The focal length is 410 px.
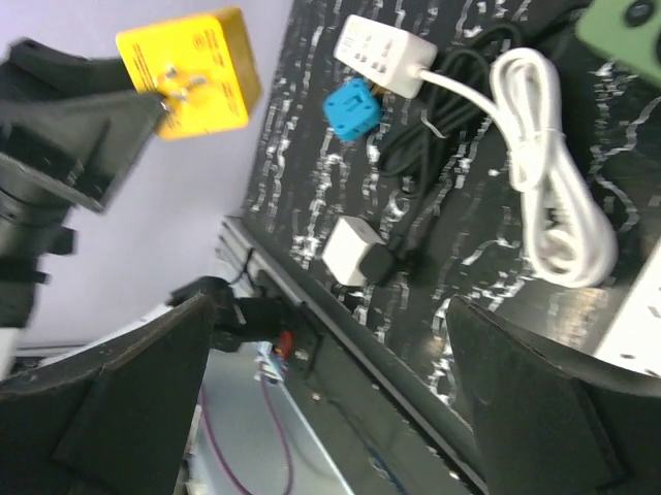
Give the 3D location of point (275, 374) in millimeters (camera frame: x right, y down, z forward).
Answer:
(-87, 181, 595)

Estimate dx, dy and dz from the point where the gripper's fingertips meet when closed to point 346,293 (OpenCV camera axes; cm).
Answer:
(1.6, 2.9, 32.7)

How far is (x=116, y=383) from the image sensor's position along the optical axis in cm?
8.2

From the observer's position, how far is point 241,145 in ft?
2.499

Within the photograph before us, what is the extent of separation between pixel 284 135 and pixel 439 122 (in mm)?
339

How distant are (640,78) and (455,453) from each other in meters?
0.308

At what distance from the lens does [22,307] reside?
1.118 ft

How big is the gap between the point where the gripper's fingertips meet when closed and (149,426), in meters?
0.071

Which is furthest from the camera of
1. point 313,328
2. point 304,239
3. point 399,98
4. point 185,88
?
point 304,239

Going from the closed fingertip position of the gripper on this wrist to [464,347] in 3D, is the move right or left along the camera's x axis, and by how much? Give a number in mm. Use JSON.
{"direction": "right", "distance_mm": 43}

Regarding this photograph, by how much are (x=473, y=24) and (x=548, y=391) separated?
0.368 metres

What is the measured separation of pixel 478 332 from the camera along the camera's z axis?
0.116 meters

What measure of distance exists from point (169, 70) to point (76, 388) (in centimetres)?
20.2

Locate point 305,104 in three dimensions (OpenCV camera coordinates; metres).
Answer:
(-0.043, -0.214, 0.586)

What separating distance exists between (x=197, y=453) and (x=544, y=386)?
923 millimetres

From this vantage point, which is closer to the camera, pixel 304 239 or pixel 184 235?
pixel 304 239

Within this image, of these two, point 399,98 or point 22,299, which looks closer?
point 22,299

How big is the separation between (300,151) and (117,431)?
53.7 centimetres

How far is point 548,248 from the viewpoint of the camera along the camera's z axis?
0.255 m

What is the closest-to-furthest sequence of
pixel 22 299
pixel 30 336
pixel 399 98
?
pixel 22 299, pixel 399 98, pixel 30 336

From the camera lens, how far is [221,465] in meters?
0.734

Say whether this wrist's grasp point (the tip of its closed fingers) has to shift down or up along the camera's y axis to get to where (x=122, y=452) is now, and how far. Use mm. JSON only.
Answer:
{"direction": "down", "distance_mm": 23}

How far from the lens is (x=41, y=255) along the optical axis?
327mm

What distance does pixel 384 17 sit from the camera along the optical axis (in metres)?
0.455

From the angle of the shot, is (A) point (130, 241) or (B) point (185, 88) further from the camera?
(A) point (130, 241)

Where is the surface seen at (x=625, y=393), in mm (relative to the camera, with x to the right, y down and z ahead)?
(44, 22, 61)

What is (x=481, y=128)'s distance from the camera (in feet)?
1.116
